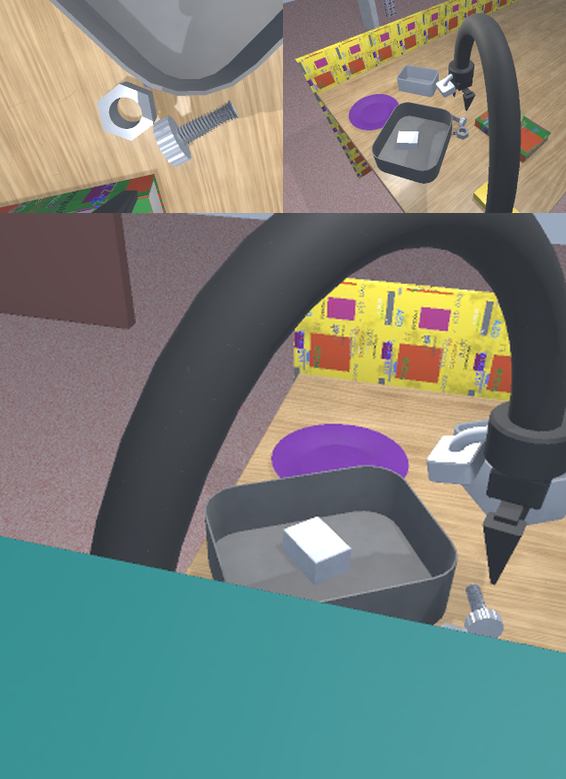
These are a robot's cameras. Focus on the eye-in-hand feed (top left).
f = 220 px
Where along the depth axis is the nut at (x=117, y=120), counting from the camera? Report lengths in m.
roughly 0.186 m
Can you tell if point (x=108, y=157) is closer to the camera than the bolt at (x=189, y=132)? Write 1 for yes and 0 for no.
0
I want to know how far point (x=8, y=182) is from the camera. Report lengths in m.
roughly 0.233 m
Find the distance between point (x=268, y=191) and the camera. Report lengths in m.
roughly 0.181 m
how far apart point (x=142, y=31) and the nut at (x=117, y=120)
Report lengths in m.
roughly 0.071 m
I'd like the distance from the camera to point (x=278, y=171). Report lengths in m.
roughly 0.176 m
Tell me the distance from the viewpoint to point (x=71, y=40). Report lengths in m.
roughly 0.193 m
